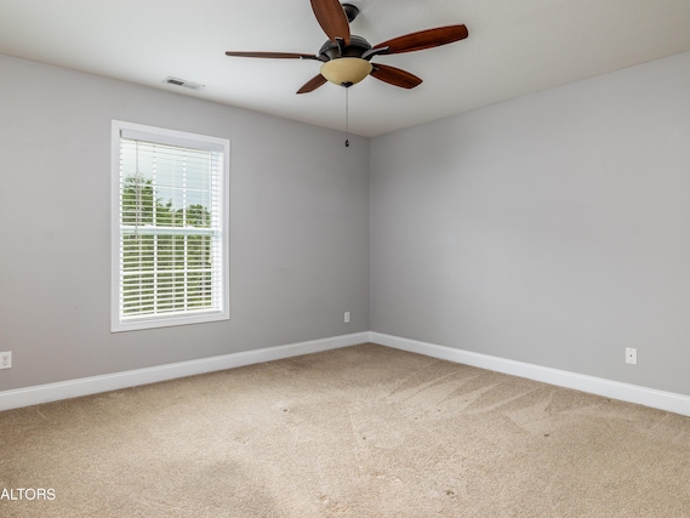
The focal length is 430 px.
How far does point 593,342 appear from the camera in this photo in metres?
3.55

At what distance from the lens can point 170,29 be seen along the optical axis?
2732 mm

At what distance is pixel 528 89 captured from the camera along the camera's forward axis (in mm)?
3799

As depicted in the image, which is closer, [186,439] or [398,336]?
[186,439]

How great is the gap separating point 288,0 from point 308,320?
326 cm

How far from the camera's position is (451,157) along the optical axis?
15.0ft

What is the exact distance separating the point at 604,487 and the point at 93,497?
95.7 inches

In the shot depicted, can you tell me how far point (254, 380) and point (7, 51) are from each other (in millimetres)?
3099

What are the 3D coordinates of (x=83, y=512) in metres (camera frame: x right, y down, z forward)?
(-1.15, 1.11, 1.87)

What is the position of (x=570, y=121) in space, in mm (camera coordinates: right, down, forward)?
(1879, -1143, 3666)

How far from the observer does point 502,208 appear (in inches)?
164

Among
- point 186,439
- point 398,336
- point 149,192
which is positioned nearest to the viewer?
point 186,439

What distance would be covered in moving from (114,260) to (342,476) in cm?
255

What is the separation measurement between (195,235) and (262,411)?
182cm

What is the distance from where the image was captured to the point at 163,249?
12.6 feet

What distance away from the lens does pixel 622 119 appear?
3.38m

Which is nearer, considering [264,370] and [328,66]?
[328,66]

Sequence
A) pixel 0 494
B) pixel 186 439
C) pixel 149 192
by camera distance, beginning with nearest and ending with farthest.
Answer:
pixel 0 494, pixel 186 439, pixel 149 192

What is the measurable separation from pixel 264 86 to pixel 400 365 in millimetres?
2897

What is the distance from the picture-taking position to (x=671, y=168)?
3.15 metres

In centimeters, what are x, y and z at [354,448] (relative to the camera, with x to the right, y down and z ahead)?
(6, 110, 253)

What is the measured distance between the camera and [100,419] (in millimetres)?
2902

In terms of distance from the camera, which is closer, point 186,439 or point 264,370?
point 186,439
